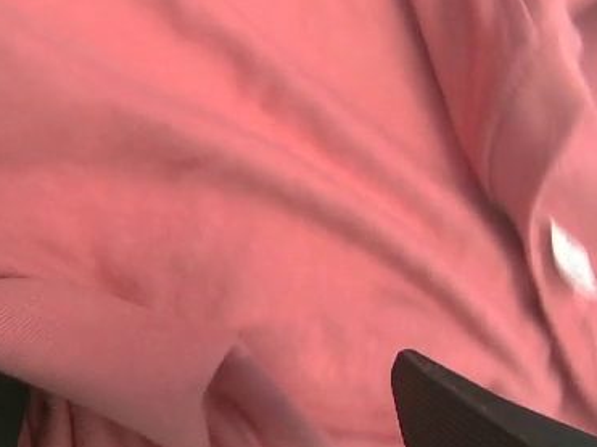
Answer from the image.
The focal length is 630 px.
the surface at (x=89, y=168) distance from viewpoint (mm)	151
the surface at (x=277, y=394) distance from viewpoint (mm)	166
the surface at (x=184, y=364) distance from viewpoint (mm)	139
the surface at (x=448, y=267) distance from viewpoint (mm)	217
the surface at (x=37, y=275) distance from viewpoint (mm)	136
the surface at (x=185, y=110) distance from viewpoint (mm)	163
